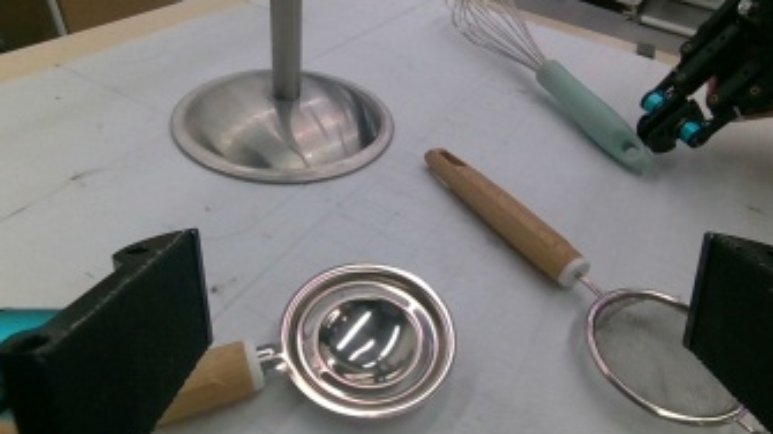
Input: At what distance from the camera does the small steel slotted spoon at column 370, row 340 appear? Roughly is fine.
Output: Approx. 20 cm
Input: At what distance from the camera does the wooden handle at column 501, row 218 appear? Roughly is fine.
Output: Approx. 27 cm
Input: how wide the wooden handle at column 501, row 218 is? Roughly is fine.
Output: Approx. 2 cm
